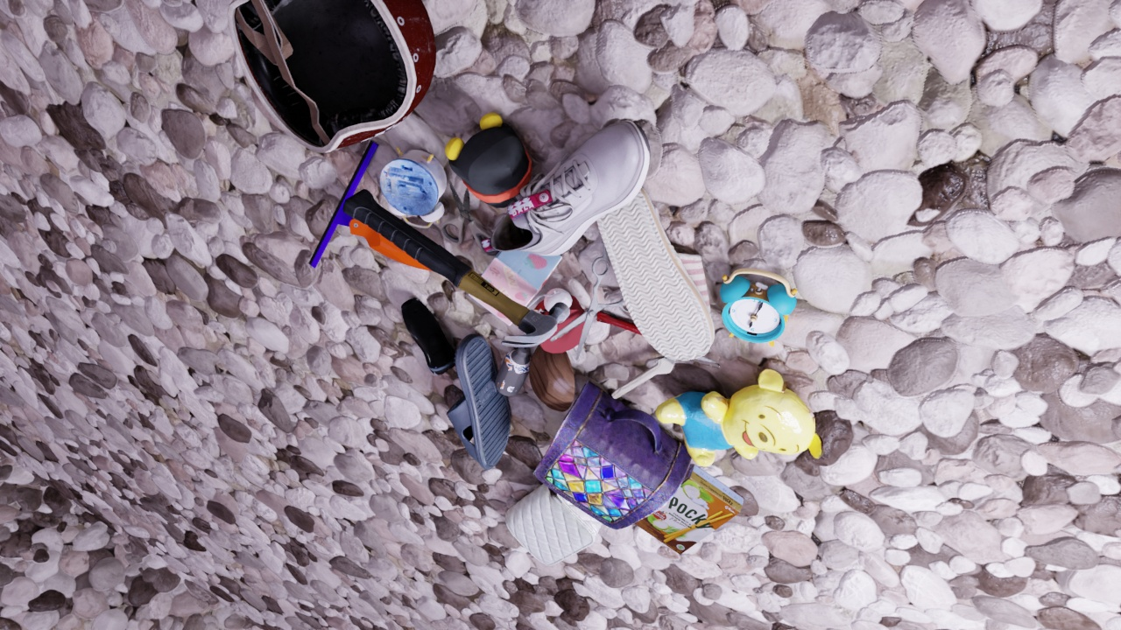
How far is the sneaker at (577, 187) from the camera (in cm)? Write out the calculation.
Edge pixels: (487, 252), (643, 129)
Physical size parallel to the image plane ~ 25.1 cm
Apparent size = sqrt((643 - 487)**2 + (252 - 129)**2) = 199 px
Focal length ~ 800 px
Distance from the camera = focal length * physical size / apparent size = 800 * 25.1 / 199 = 100.9 cm
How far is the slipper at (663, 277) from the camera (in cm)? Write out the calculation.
Edge pixels: (613, 212), (696, 360)
Physical size parallel to the image plane ~ 23.0 cm
Apparent size = sqrt((696 - 613)**2 + (360 - 212)**2) = 170 px
Distance from the camera = focal length * physical size / apparent size = 800 * 23.0 / 170 = 108.2 cm
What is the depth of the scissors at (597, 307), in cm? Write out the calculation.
Edge pixels: (597, 241), (633, 332)
Physical size parallel to the image plane ~ 14.0 cm
Apparent size = sqrt((633 - 597)**2 + (332 - 241)**2) = 98 px
Distance from the camera = focal length * physical size / apparent size = 800 * 14.0 / 98 = 114.3 cm
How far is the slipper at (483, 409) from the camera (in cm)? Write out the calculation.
Edge pixels: (458, 345), (497, 464)
Physical size parallel to the image plane ~ 21.6 cm
Apparent size = sqrt((497 - 458)**2 + (464 - 345)**2) = 125 px
Distance from the camera = focal length * physical size / apparent size = 800 * 21.6 / 125 = 138.2 cm
